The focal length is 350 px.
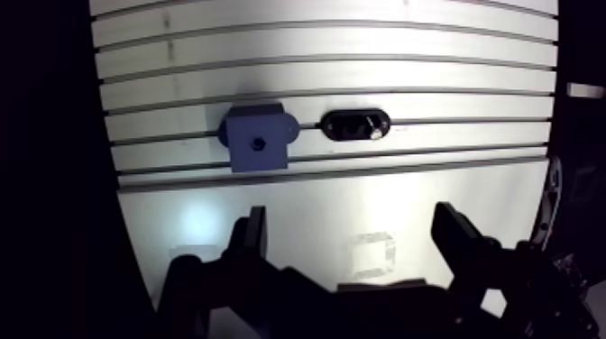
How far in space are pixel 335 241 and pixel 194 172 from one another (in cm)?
25.7

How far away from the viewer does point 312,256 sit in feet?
1.91

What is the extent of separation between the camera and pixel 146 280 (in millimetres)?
577

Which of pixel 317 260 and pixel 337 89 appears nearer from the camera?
pixel 337 89

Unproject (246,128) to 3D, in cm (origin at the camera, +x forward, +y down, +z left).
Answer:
(43.1, -5.6, 5.4)

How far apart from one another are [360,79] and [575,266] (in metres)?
2.41

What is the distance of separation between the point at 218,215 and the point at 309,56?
0.28m

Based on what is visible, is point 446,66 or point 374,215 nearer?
point 446,66

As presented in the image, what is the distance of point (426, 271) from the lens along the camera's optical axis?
0.61 meters

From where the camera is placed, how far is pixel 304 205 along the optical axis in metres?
0.54

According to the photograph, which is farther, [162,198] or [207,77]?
[162,198]

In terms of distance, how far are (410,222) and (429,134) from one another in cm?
15.4

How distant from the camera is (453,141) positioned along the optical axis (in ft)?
1.74

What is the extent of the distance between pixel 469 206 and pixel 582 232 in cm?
201.4

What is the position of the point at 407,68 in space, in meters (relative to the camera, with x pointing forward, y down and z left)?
(0.482, -0.156, -0.175)

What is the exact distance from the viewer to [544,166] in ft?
1.78

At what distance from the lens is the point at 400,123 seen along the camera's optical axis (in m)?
0.52

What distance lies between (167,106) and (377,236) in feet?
1.32

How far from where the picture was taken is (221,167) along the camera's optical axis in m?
0.52

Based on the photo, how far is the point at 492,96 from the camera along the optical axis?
0.50 m

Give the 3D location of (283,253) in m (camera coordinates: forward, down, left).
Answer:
(0.578, 0.137, 0.011)
